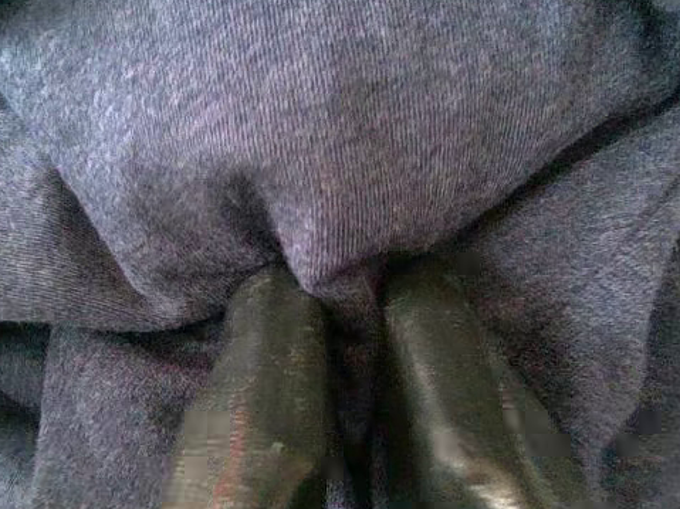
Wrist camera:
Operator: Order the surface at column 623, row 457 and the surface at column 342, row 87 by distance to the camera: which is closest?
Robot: surface at column 342, row 87
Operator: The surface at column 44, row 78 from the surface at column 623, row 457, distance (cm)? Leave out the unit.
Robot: 10.1
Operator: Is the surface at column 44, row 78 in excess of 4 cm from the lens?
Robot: Yes
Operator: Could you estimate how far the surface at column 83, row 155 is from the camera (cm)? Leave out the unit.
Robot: 7.3
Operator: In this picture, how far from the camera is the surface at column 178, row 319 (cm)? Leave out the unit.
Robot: 8.7
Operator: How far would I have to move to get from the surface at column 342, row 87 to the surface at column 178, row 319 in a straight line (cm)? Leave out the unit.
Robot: 4.4
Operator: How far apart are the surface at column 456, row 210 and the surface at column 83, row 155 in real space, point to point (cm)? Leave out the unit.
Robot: 5.0
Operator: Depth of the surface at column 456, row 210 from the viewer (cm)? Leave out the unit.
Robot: 7.9
